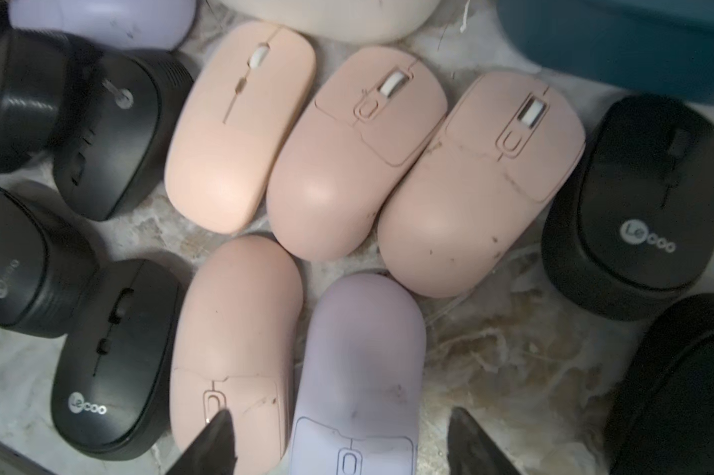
the black mouse at pixel (635, 218) alignment move from the gripper's centerline:
right: 5 inches / up: 1 inch
